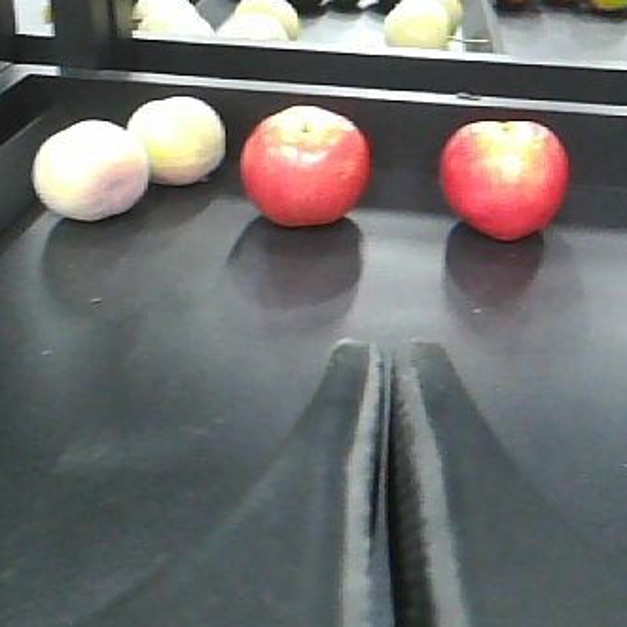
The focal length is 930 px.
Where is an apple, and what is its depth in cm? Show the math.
Pixel: (304, 160)
Edge pixels: (241, 165), (370, 165)
Apparent size = 370 - 241 = 129 px
True size ≈ 9.9 cm
Distance from the camera = focal length · true size / apparent size = 930 · 9.9 / 129 = 71.4 cm
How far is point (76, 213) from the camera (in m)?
0.710
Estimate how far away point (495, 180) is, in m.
0.693
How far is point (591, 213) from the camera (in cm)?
78.5
